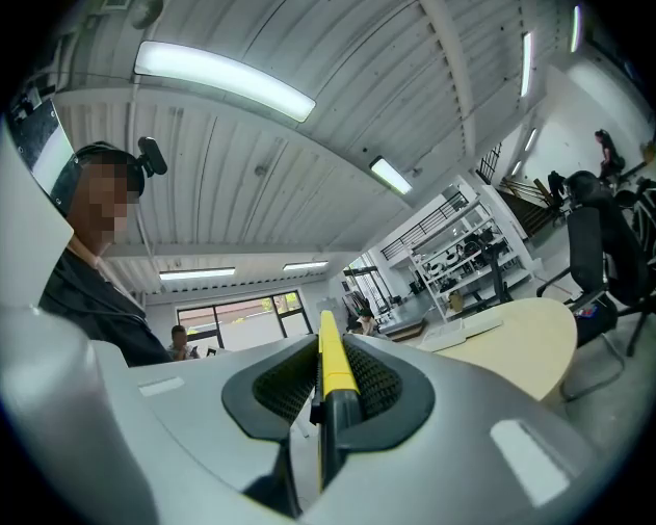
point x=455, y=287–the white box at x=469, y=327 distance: 2.6 meters
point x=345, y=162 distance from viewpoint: 1.7 meters
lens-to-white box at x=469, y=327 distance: 0.7 meters
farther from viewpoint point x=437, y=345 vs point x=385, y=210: point x=385, y=210
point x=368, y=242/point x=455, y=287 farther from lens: point x=368, y=242
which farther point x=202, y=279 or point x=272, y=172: point x=202, y=279
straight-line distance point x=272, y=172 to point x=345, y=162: 0.9 meters
